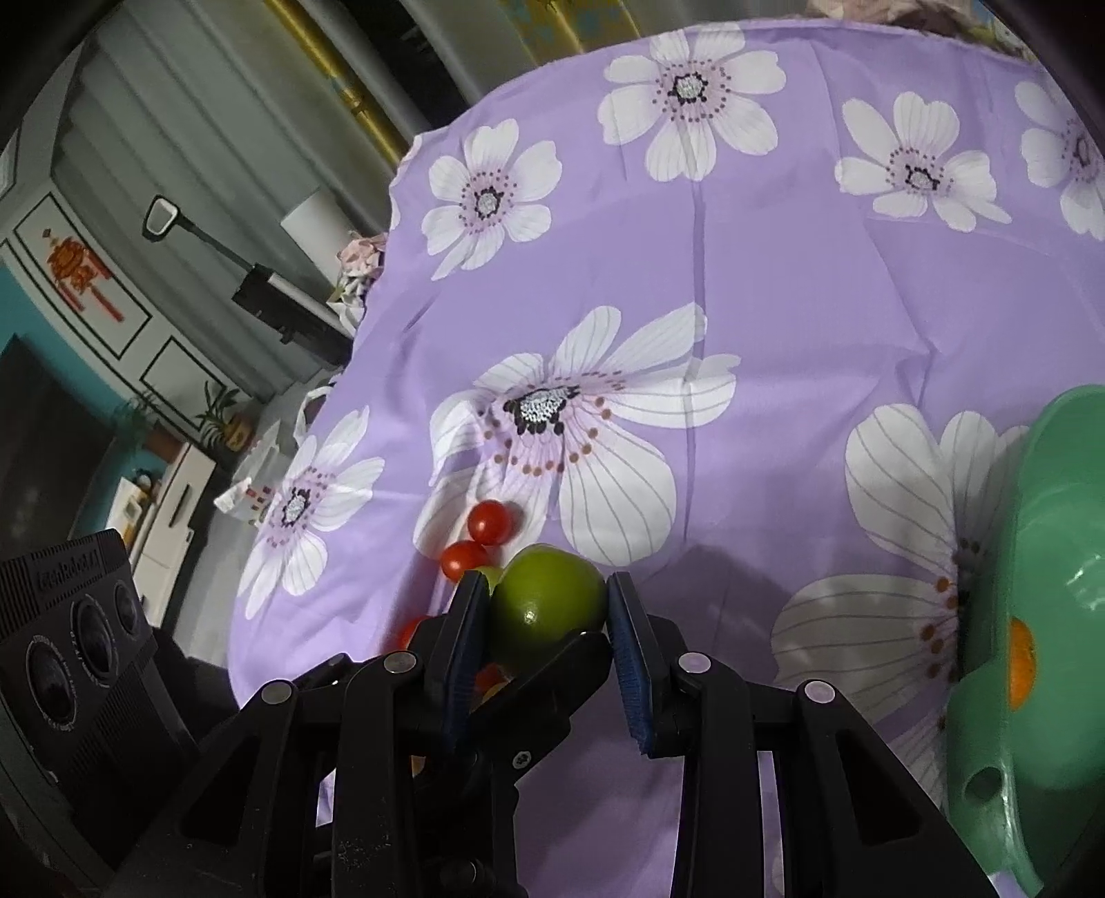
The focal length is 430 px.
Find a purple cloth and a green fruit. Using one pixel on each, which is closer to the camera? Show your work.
Purple cloth: pixel (746, 307), depth ≈ 25.7 cm
Green fruit: pixel (550, 593), depth ≈ 10.1 cm
Depths: 10.1 < 25.7
Answer: green fruit
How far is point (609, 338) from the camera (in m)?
0.306
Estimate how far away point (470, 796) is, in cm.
6.1
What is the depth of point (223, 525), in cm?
148.6
